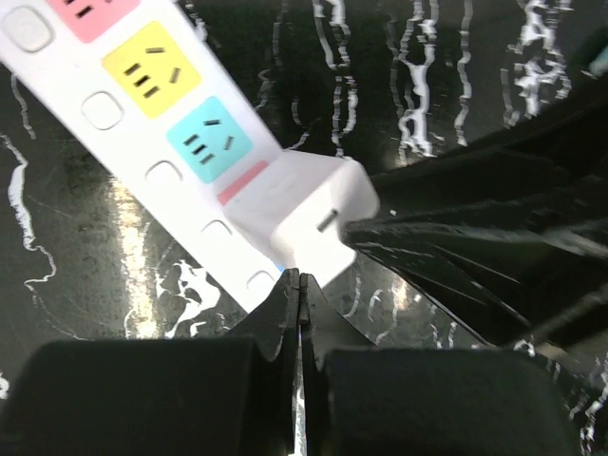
Q: what depth is the plug seen at (304, 214) at
A: 0.155 m
Q: Range to the strip seen at (142, 85)?
A: 0.179 m
Q: How far away does the point at (274, 331) sit from the point where this was shot?
A: 0.084 m
Q: How far back from the point at (567, 217) is the point at (323, 106) along the optical axis?
A: 0.136 m
Q: Looking at this photo, what's the depth of the point at (344, 121)?
A: 0.246 m
Q: Estimate depth: the point at (410, 239).
A: 0.144 m
Q: what depth is the point at (163, 99) at
A: 0.184 m
